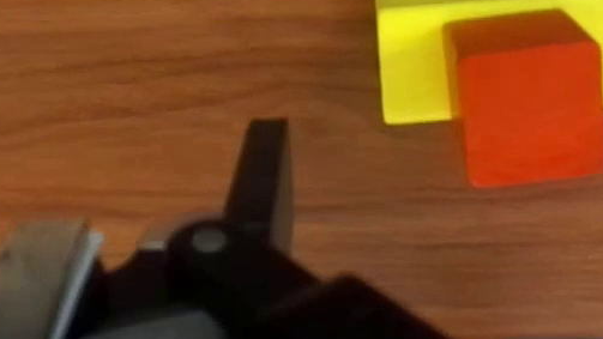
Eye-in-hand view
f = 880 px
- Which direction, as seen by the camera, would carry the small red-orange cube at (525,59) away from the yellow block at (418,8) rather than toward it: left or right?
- right
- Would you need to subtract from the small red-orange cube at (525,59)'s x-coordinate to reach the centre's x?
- yes
